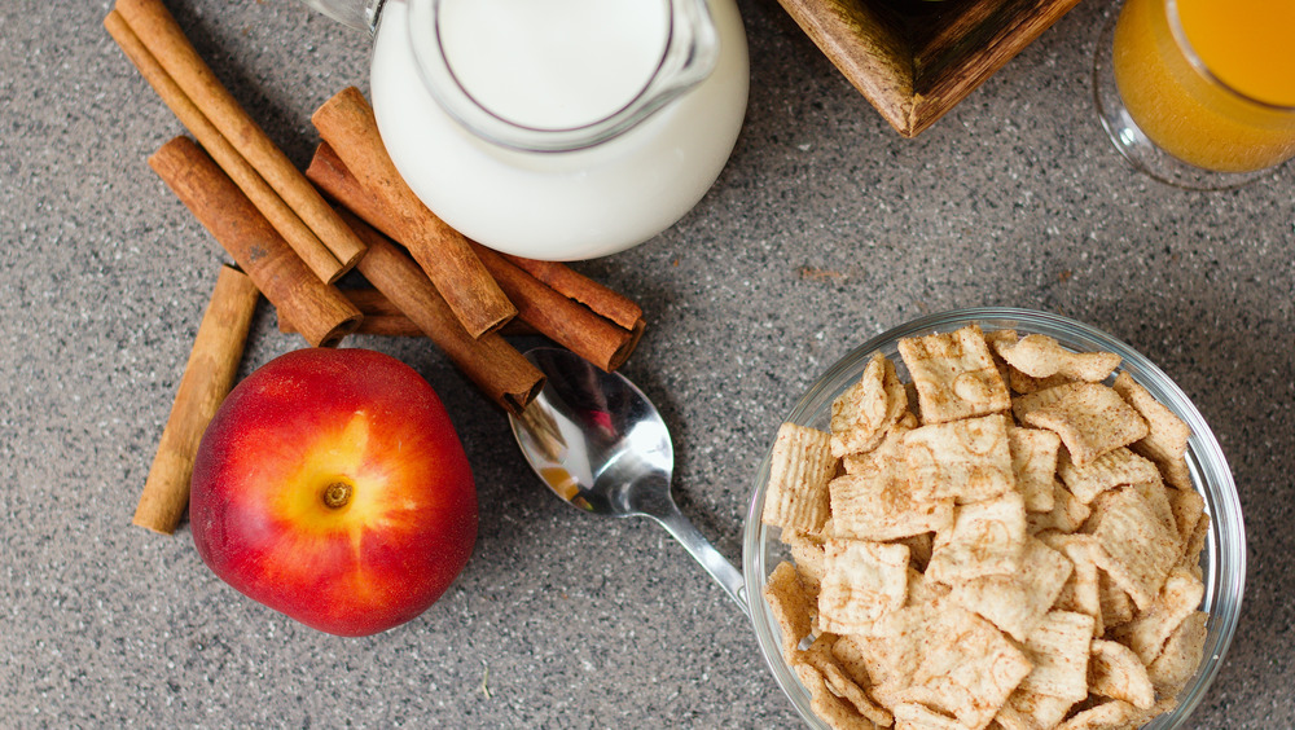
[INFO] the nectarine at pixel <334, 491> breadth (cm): 6.7
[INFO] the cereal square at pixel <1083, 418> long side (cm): 3.0
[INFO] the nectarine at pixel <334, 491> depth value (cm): 32.3
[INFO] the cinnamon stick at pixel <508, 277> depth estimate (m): 0.352
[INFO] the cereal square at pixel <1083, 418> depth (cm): 30.6
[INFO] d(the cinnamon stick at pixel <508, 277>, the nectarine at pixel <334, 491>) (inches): 2.7
